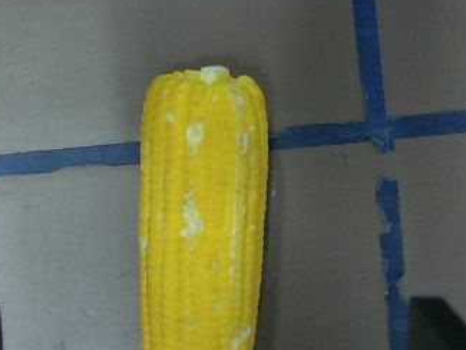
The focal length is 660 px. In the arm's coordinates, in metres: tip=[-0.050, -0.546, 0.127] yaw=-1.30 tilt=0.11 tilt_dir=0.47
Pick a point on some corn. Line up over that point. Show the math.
Corn: at (205, 119)
Where the gripper would land: (187, 229)
Gap right in the image ≈ 0.007 m
Gap up in the image ≈ 0.042 m
Image right, in the arm's axes = (cos(yaw), sin(yaw)) = (cos(-1.30), sin(-1.30)) = (0.267, -0.964)
Image up, in the arm's axes = (-sin(yaw), cos(yaw)) = (0.964, 0.267)
Move = gap right × image right + gap up × image up = 0.007 × (0.267, -0.964) + 0.042 × (0.964, 0.267) = (0.042, 0.004) m
Target = tip + move = (-0.050, -0.546) + (0.042, 0.004) = (-0.008, -0.542) m
Distance to move = √(0.042² + 0.004²) = 0.042 m
Lined up to begin with (within 0.02 m)? 0.042 ≥ 0.02, so no
